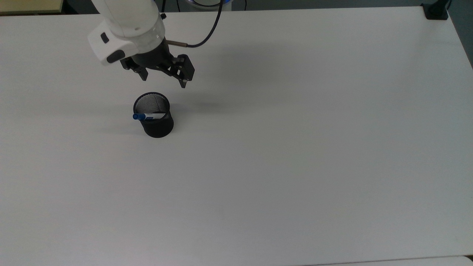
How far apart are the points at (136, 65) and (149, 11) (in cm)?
21.1
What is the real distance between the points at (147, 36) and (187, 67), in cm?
13.2
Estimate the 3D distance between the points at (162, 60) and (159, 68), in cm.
3.5
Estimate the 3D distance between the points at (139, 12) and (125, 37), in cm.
5.7
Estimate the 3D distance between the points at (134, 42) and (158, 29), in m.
0.047
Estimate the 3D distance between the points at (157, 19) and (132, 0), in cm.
7.6
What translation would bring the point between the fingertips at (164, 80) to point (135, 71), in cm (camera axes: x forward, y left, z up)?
-4.0, 5.5, 1.3
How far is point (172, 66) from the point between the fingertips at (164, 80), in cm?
7.0
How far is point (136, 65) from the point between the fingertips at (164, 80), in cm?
7.1
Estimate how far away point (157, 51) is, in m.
0.599
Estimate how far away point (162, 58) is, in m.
0.625
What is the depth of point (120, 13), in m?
0.482
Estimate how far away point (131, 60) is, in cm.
71.0
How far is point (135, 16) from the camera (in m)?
0.499
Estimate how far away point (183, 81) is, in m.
0.718
